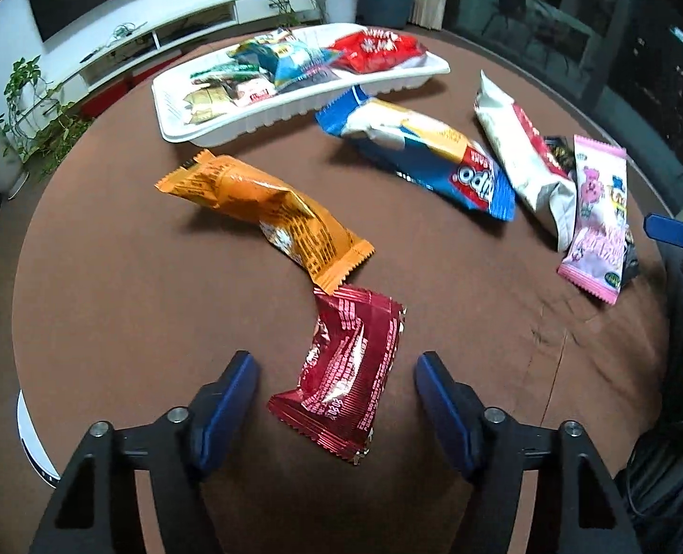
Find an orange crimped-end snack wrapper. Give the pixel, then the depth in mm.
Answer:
(269, 215), 160 mm

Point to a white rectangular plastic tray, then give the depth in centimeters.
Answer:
(179, 125), 19.6 centimeters

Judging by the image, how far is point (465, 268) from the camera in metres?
0.174

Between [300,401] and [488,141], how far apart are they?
0.271 metres

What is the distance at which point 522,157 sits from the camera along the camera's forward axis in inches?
7.44

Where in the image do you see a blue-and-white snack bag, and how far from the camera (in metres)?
(420, 154), 0.175 metres

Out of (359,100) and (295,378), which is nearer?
(295,378)

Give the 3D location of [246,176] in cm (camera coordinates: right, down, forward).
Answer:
(-5.2, -5.6, 14.9)

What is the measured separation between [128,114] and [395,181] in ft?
1.141

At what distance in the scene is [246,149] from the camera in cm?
21.2

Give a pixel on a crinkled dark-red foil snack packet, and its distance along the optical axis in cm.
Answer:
[345,376], 13.0 cm

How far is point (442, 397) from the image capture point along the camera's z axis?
0.312ft

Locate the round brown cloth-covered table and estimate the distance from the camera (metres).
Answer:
(132, 310), 0.152 metres

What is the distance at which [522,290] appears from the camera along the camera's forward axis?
0.169 metres

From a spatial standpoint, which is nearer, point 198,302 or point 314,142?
point 198,302

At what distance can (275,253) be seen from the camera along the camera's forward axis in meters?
0.174

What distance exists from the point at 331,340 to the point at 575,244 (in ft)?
0.617

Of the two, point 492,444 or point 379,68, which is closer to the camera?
point 492,444

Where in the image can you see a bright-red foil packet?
(378, 50)

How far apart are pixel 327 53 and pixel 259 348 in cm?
26.2

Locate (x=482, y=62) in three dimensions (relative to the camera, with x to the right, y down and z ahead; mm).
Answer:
(237, -359, 348)

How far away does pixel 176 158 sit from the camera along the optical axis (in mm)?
211

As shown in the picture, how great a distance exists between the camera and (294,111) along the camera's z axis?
21.8 centimetres
